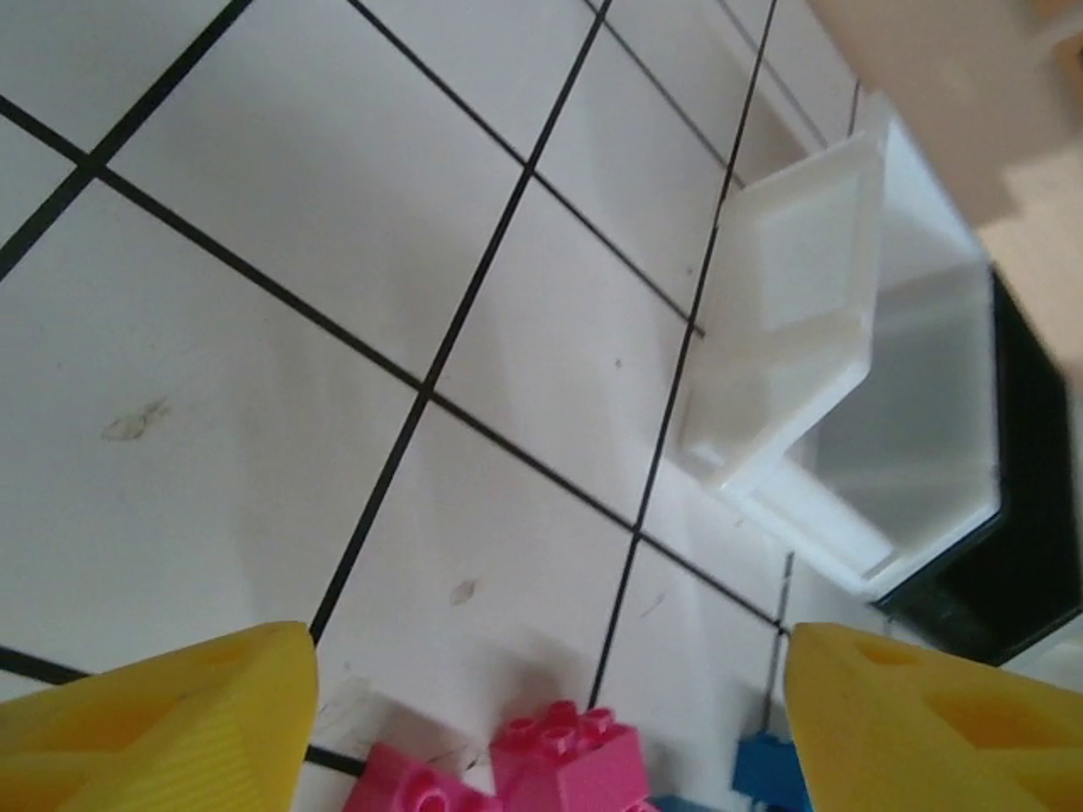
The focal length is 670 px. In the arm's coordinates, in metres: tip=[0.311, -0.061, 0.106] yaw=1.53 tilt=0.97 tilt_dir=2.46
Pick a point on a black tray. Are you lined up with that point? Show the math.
Black tray: pixel (999, 576)
Spot straight below the gripper: (286, 625)
Offset right in the picture ≈ 0.368 m
Offset up in the picture ≈ 0.016 m
Picture right, in the arm's axes = (cos(yaw), sin(yaw)) = (cos(1.53), sin(1.53)) = (0.041, 0.999)
Picture up, in the arm's axes = (-sin(yaw), cos(yaw)) = (-0.999, 0.041)
Move = offset right × picture right + offset up × picture up = 0.368 × (0.041, 0.999) + 0.016 × (-0.999, 0.041) = (-0.001, 0.368) m
Goal = tip + move = (0.311, -0.061) + (-0.001, 0.368) = (0.310, 0.307) m
Distance to move = √((-0.001)² + 0.368²) = 0.368 m
Lined up (within 0.02 m)? 0.368 ≥ 0.02, so no
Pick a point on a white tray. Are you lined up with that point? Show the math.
White tray: pixel (846, 339)
Spot straight below the gripper: (286, 625)
Offset right in the picture ≈ 0.148 m
Offset up in the picture ≈ 0.089 m
Picture right, in the arm's axes = (cos(yaw), sin(yaw)) = (cos(1.53), sin(1.53)) = (0.041, 0.999)
Picture up, in the arm's axes = (-sin(yaw), cos(yaw)) = (-0.999, 0.041)
Move = offset right × picture right + offset up × picture up = 0.148 × (0.041, 0.999) + 0.089 × (-0.999, 0.041) = (-0.083, 0.152) m
Goal = tip + move = (0.311, -0.061) + (-0.083, 0.152) = (0.228, 0.091) m
Distance to move = √((-0.083)² + 0.152²) = 0.173 m
Lined up (within 0.02 m)? 0.173 ≥ 0.02, so no
